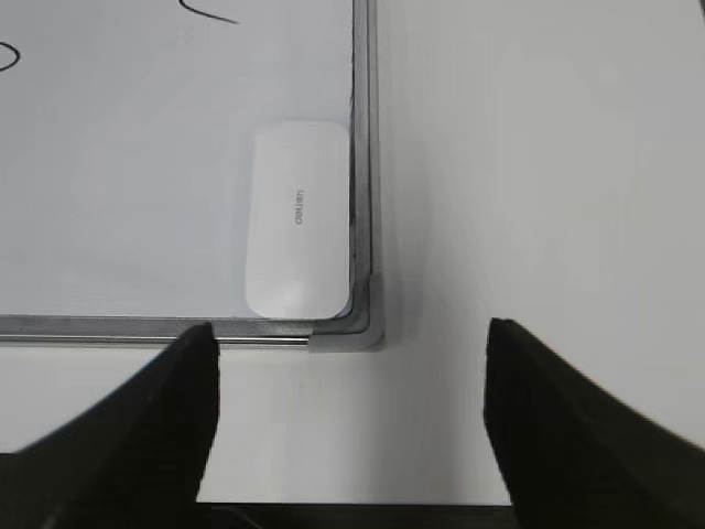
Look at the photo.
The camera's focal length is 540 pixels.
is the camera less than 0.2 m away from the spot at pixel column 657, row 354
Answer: No
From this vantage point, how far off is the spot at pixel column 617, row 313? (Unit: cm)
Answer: The depth is 35.1 cm.
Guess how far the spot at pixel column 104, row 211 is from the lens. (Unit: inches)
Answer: About 14.4 in.
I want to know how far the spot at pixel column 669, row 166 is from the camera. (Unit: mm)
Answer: Depth: 387 mm.
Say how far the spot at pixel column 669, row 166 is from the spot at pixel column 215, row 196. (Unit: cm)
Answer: Just about 32.0 cm.
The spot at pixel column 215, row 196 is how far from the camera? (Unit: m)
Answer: Maybe 0.370 m.
